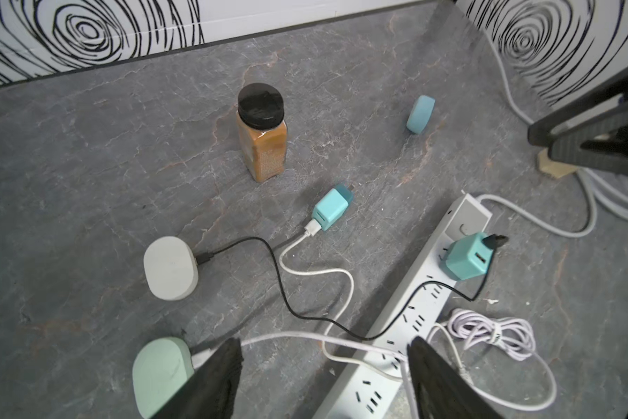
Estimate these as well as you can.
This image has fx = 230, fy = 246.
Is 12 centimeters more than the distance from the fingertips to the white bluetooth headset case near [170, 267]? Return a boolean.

false

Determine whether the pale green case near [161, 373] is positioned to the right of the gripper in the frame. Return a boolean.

false

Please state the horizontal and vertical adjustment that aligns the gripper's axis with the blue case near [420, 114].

The sideways and vertical offset from the gripper's axis to the blue case near [420, 114] is 5.9 inches right and 2.0 inches up.

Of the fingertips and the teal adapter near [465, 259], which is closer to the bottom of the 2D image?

The fingertips are nearer the bottom of the 2D image than the teal adapter near [465, 259].

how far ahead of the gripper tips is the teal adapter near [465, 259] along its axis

Approx. 5.2 inches.

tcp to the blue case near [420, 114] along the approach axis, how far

Something like 12.7 inches.

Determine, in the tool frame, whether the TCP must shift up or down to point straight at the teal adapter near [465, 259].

In the gripper frame, pointing straight at the teal adapter near [465, 259] requires the gripper to move down.

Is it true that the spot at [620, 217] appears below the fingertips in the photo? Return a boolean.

False.

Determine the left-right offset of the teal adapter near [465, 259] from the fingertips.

5.7 inches right or so.

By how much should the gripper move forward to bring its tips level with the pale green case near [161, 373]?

The pale green case near [161, 373]: 2.3 inches.

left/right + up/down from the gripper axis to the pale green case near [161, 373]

Move the gripper 5.4 inches left and 4.6 inches down.

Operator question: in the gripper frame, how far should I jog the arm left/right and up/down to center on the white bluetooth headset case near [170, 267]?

Move 5.8 inches left and 2.4 inches down.

